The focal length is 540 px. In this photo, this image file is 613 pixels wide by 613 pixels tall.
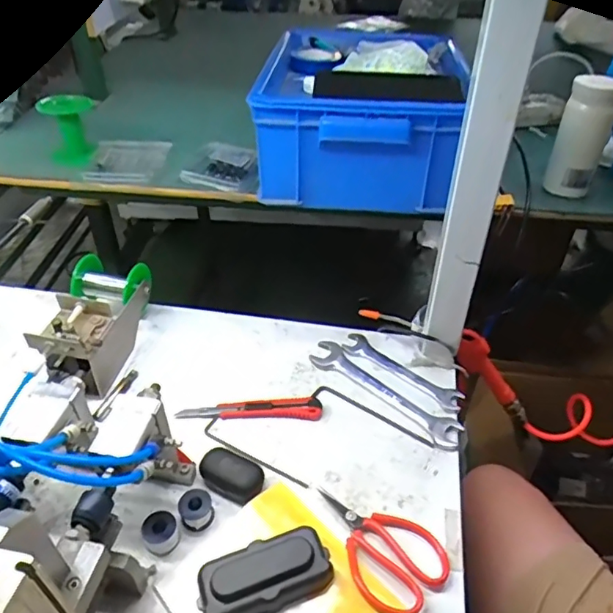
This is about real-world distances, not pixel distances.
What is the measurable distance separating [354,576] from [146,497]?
206 mm

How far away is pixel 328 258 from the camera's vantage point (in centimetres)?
174.4

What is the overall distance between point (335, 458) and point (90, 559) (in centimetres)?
24.7

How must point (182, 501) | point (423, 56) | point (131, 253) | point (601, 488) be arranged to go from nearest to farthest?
point (182, 501) < point (423, 56) < point (601, 488) < point (131, 253)

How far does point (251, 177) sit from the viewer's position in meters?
0.68

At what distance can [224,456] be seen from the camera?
512 mm

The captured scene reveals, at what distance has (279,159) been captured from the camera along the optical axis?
61.0cm

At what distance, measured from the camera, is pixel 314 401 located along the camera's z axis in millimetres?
583

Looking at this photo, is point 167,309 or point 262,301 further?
point 262,301

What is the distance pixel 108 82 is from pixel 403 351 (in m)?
0.73

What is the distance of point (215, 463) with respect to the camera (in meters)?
0.51

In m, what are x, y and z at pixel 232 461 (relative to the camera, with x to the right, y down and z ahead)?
(-0.070, 0.147, 0.507)

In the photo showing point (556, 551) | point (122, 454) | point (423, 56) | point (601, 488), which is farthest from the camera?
point (601, 488)

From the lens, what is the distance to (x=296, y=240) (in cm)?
172.5

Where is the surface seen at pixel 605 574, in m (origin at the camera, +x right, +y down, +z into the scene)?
(0.307, 0.275, 0.550)

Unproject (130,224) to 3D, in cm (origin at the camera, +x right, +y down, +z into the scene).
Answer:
(-64.1, -29.8, 195.4)

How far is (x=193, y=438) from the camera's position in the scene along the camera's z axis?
1.824ft

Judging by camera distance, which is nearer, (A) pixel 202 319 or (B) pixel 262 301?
(A) pixel 202 319

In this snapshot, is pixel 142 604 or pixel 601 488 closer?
pixel 142 604

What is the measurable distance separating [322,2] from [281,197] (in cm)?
131.8

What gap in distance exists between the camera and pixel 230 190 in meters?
0.65

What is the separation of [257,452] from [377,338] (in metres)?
0.21

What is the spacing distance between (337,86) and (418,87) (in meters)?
0.10
